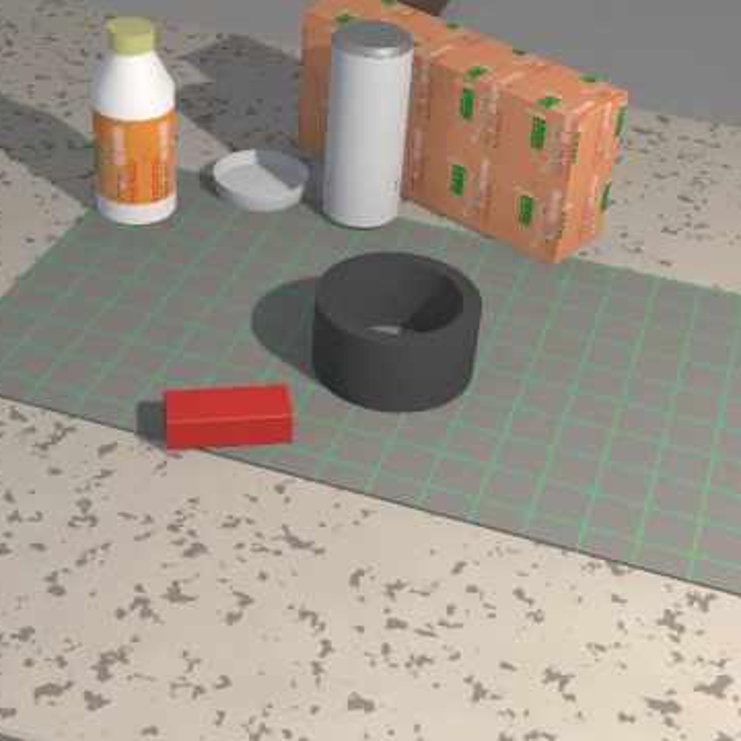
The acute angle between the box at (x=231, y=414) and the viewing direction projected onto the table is 77 deg.
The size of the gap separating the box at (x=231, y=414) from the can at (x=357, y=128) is 8.1 inches.
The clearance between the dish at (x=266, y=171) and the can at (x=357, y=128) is 0.6 inches.
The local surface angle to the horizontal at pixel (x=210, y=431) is 89 deg.
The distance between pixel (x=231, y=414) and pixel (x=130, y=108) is 9.8 inches.
